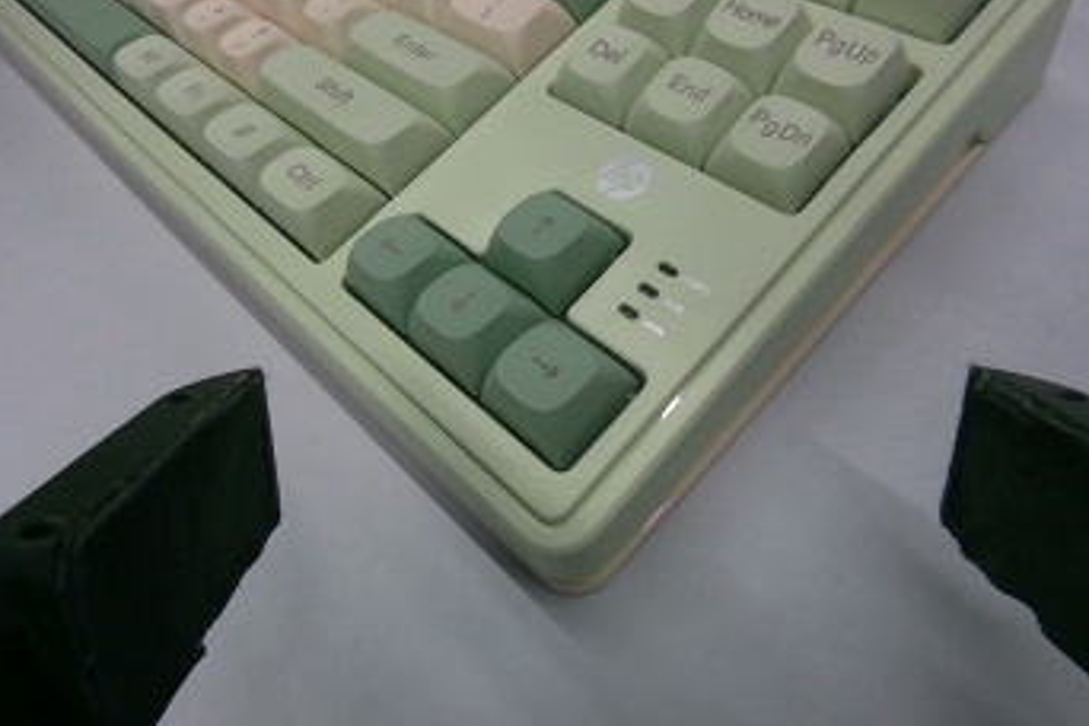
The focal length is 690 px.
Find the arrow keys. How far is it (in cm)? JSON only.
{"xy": [485, 300], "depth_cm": 11.0}
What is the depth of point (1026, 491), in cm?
7.2
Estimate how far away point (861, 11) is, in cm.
13.0
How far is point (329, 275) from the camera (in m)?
0.129
